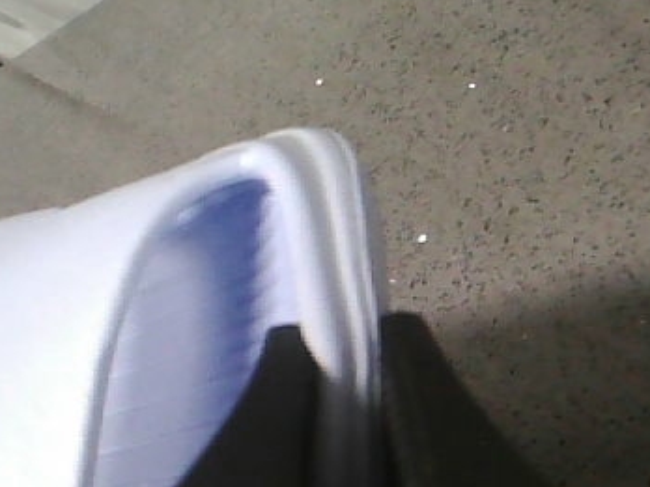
**Is the camera closer to the spot at (170, 467) than to the spot at (514, 377)?**
Yes

**the depth at the spot at (527, 84) (centimetres)? Reply in plain English.**
The depth is 41.1 cm.

**What's the z-distance of the spot at (357, 476) from the camera (centimetres)? Reply in plain English.**
9.3 cm, roughly.

**At what distance from the camera does the spot at (518, 127) appear (centimetres)? Reply in plain English.**
Roughly 40.4 cm from the viewpoint.

**Range to the spot at (58, 43) (centimetres)? Reply in plain English.**
The depth is 93.0 cm.

